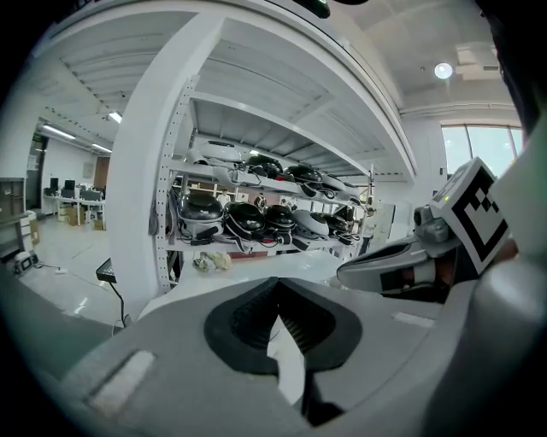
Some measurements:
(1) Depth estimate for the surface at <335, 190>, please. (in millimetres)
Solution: About 1151 mm.
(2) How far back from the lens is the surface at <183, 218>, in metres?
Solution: About 0.631 m.
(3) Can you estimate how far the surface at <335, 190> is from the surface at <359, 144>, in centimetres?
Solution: About 210.6 cm.
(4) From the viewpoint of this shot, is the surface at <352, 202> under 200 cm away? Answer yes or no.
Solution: Yes.
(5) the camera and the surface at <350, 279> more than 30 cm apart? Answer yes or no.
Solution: No.
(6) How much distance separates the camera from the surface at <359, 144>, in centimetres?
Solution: About 226.8 cm.
